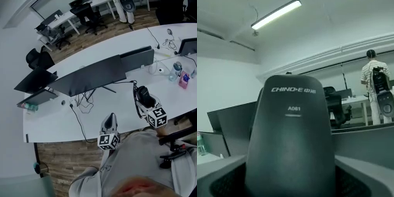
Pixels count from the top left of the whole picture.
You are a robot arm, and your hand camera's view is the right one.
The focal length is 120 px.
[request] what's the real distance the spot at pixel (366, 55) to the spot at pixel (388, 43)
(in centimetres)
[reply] Roughly 69.7 centimetres.
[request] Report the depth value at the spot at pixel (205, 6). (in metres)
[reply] I'd say 1.815 metres.
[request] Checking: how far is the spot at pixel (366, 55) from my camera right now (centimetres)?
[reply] Estimated at 305.1 centimetres.
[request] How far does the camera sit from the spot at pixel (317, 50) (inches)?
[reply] Looks like 135.7 inches.
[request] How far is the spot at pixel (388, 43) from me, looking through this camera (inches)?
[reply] Close to 98.4 inches.
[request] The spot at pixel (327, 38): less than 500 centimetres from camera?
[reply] Yep.
